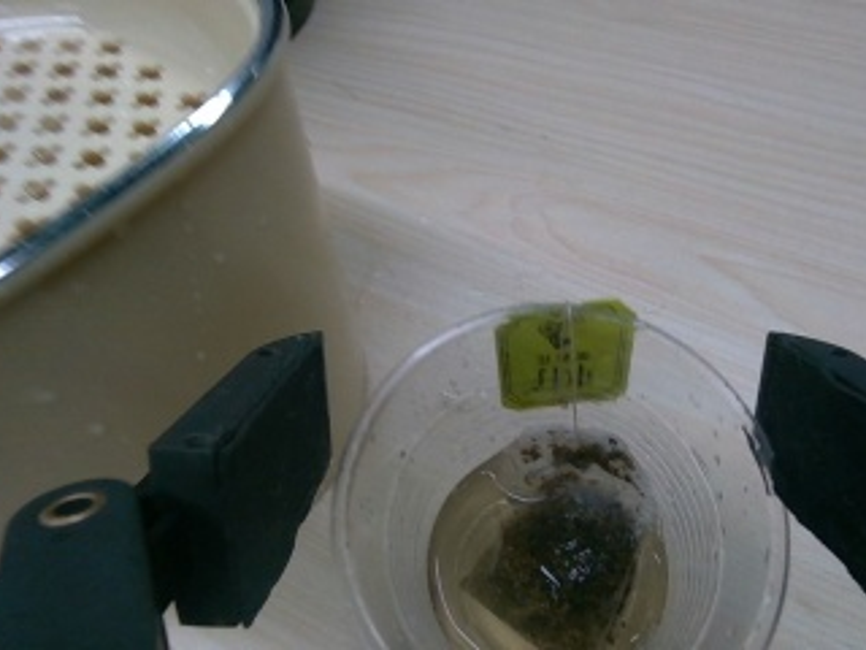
> How far away does the yellow-green tag near <564, 342> sit from the point where this was shot? Tell me briefly.
From where the picture was taken, the yellow-green tag near <564, 342> is about 12.2 cm away.
> the yellow-green tag near <564, 342> how wide
Tell me briefly.
The breadth of the yellow-green tag near <564, 342> is about 2.8 cm.
